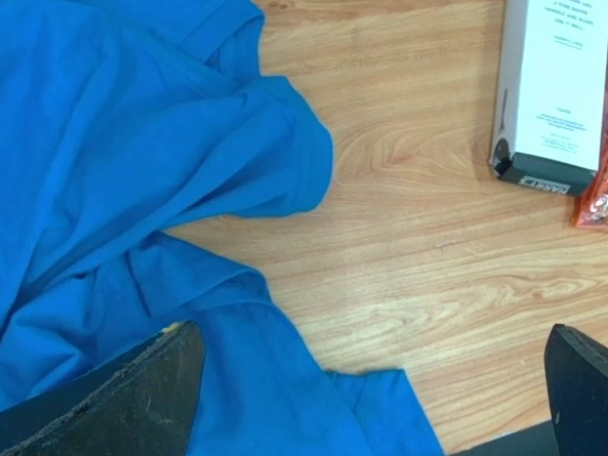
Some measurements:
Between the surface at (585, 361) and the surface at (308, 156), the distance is 24.0 centimetres.
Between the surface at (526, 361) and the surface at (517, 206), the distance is 9.3 centimetres.
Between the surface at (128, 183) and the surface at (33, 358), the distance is 8.7 centimetres.
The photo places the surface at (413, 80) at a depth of 39.0 centimetres.
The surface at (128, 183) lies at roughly 31.7 centimetres from the camera.
